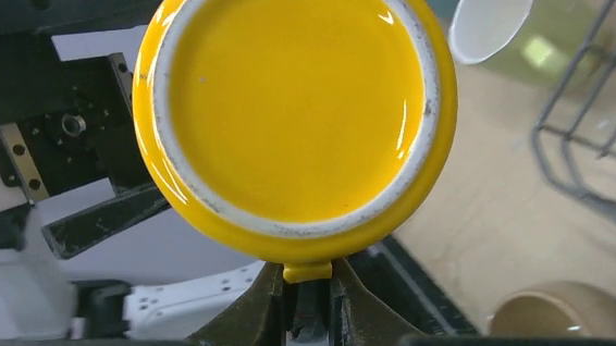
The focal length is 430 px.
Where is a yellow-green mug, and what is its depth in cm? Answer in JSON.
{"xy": [533, 48], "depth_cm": 31.4}
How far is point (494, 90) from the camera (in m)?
0.471
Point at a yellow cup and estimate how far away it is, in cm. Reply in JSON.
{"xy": [296, 88], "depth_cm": 10.9}
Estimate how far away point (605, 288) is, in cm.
33.7
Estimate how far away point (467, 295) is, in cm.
46.4
